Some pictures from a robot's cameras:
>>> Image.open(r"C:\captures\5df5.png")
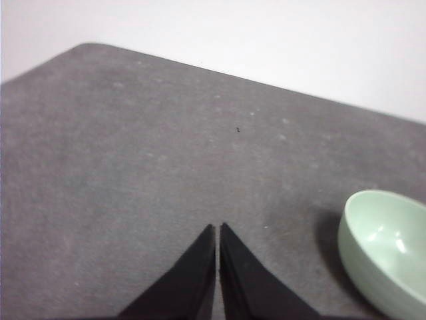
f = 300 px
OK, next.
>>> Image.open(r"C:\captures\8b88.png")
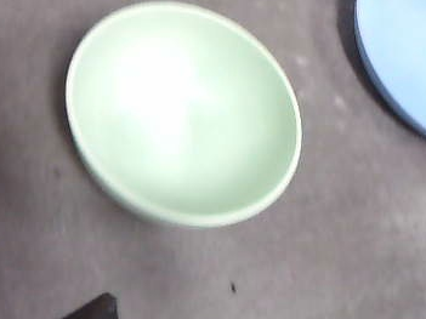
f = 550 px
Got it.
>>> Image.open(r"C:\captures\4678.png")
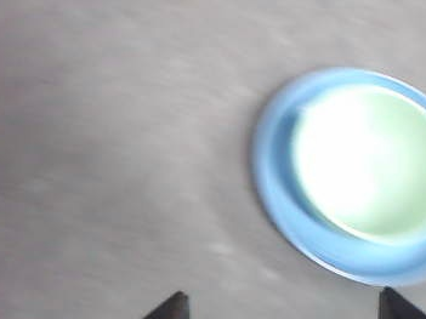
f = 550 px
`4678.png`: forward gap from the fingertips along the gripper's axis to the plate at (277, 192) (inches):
12.4
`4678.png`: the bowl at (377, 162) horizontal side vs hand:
right
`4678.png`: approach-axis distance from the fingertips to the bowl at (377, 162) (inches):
14.5
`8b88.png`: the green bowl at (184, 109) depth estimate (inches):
14.3
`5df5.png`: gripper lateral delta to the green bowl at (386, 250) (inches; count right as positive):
6.7
